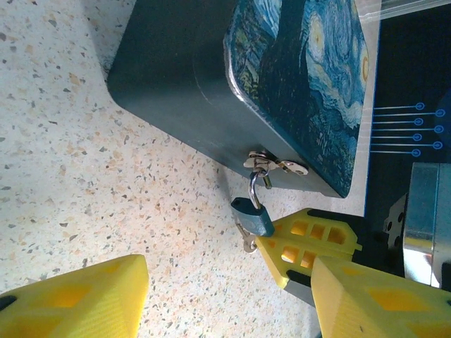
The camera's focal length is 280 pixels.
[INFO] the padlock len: 1.2 inches
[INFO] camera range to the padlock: 6.7 inches
